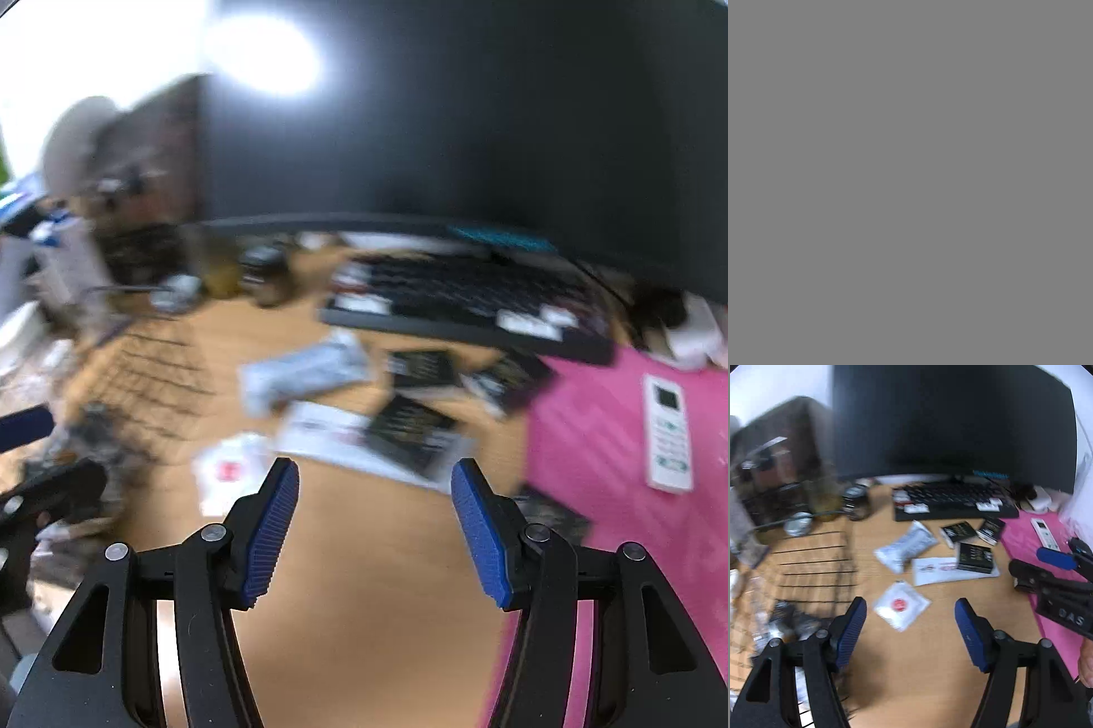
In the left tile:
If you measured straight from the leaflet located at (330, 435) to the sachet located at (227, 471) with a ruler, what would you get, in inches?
Roughly 3.6 in in a straight line.
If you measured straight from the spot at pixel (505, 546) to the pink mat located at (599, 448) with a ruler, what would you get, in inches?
Roughly 8.8 in in a straight line.
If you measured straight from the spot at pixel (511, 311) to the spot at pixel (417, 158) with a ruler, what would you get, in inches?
Roughly 6.9 in in a straight line.
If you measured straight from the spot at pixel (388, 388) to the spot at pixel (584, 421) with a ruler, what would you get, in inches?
Roughly 6.7 in in a straight line.
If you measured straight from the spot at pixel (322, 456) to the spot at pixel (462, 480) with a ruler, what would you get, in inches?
Roughly 6.6 in in a straight line.
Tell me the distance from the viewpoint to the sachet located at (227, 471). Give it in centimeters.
The sachet located at (227, 471) sits about 25.7 cm away.
